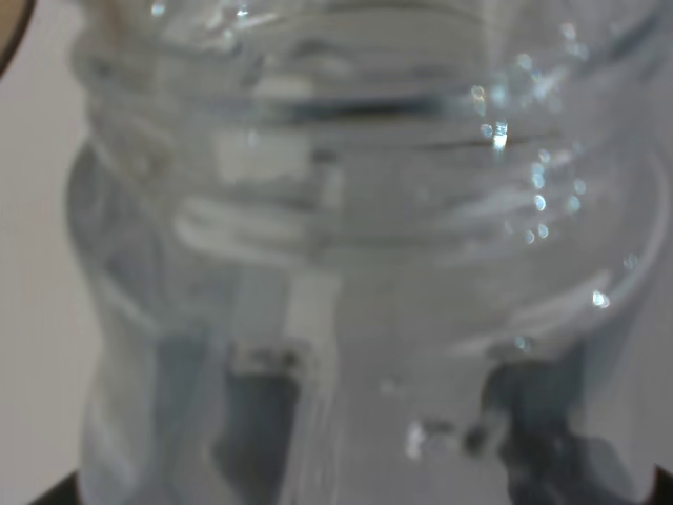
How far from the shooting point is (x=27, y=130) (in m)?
0.336

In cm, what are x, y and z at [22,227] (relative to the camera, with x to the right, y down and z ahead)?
(-16.1, -1.3, 32.9)

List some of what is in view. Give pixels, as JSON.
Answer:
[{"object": "bottle", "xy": [358, 263]}]

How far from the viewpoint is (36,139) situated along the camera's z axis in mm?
337

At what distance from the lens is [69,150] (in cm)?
34.1

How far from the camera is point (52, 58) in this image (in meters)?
0.344

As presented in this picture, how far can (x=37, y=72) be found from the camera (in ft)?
1.118

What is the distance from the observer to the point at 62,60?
13.65 inches

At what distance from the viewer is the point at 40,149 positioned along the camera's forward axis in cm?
33.7

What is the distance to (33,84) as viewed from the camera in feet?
1.111
